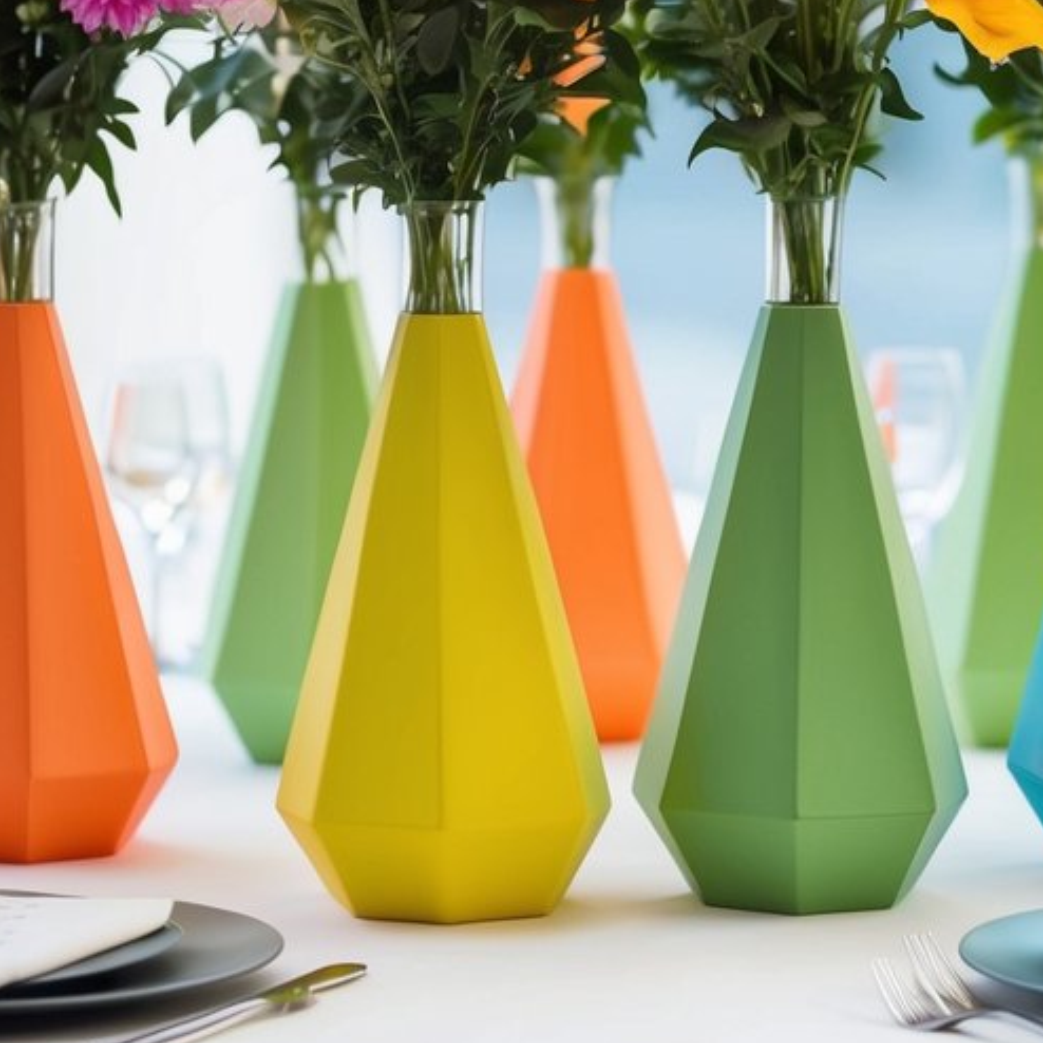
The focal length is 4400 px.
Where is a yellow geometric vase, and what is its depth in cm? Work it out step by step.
Position in the image: (444, 647)
Endpoints: (438, 210), (444, 917)
Size in the image = sqrt((444 - 438)^2 + (917 - 210)^2) = 707 px
True size ≈ 30.5 cm
Distance = focal length * true size / size in the image = 4400 * 30.5 / 707 = 189.8 cm
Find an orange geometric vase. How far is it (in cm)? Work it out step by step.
Position in the image: (596, 473)
Endpoints: (552, 186), (632, 742)
Size in the image = sqrt((632 - 552)^2 + (742 - 186)^2) = 562 px
True size ≈ 28.4 cm
Distance = focal length * true size / size in the image = 4400 * 28.4 / 562 = 222.3 cm
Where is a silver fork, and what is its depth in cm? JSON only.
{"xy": [961, 1006], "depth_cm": 175.1}
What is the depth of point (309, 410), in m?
2.222
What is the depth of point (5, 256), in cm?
204.3
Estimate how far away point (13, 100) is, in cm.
202.9
